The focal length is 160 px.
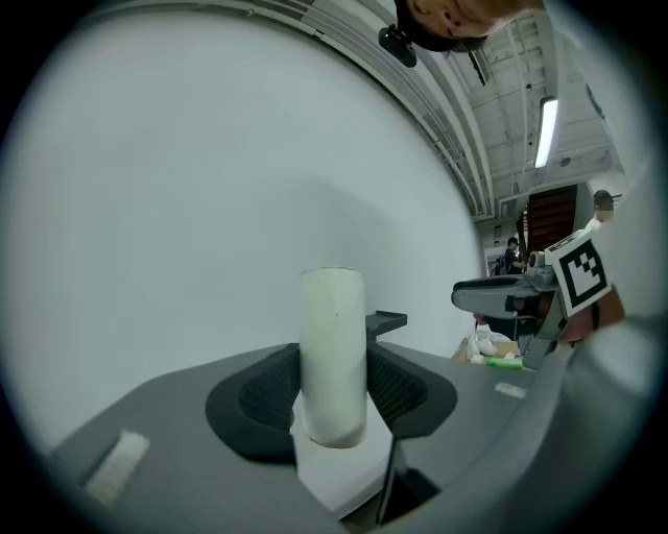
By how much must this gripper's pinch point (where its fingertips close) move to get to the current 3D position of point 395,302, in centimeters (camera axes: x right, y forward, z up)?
(18.2, 35.9, -6.3)

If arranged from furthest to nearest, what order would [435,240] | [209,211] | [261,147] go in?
[435,240]
[261,147]
[209,211]

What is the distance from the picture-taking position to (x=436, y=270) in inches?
29.58

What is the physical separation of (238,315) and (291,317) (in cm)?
9.3

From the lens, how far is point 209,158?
212mm

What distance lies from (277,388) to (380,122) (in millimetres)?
1040

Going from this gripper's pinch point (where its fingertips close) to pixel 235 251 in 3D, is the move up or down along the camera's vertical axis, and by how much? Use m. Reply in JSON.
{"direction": "up", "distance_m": 0.077}

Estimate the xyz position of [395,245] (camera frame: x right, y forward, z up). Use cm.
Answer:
(20.4, 50.8, 6.9)

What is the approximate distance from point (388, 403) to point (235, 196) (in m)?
0.340

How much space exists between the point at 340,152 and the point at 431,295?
0.703 meters

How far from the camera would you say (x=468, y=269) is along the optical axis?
1.432 meters

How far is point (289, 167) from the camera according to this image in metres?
0.311

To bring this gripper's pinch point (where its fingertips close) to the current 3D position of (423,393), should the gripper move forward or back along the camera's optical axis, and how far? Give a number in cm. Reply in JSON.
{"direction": "back", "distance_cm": 5.7}

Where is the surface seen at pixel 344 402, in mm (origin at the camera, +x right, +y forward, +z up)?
(7, 91, -97)

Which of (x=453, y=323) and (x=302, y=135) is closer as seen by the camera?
(x=302, y=135)

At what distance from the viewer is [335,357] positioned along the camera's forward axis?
9.7 centimetres

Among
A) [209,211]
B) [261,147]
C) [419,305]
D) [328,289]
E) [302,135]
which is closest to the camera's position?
[328,289]

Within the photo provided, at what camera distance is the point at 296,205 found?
311mm

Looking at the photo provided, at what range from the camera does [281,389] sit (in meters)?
0.082

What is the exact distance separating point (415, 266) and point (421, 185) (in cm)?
54.1

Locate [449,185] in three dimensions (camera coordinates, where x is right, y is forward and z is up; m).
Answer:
(1.295, 1.428, 0.915)

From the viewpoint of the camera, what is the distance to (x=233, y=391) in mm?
47

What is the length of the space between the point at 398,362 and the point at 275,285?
237 millimetres

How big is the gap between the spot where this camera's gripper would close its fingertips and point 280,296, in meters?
0.191

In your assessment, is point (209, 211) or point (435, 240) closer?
point (209, 211)

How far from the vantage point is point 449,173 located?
159.5 centimetres

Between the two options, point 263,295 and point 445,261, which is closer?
point 263,295
